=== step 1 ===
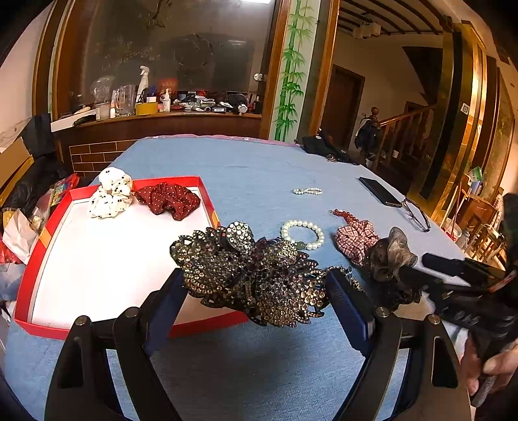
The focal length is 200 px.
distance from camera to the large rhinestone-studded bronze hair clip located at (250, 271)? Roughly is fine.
About 10 centimetres.
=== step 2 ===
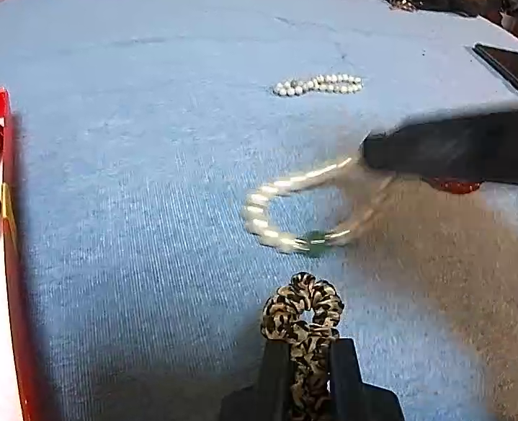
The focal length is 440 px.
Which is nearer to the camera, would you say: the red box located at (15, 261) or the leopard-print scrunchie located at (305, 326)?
The leopard-print scrunchie.
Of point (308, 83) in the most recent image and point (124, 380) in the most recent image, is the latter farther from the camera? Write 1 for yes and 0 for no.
0
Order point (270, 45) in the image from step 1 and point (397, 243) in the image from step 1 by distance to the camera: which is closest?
Point (397, 243) in the image from step 1.
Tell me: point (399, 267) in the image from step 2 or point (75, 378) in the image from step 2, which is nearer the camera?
Point (75, 378) in the image from step 2.
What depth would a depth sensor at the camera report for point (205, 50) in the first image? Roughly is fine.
About 71 centimetres.
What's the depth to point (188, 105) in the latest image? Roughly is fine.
About 31 centimetres.
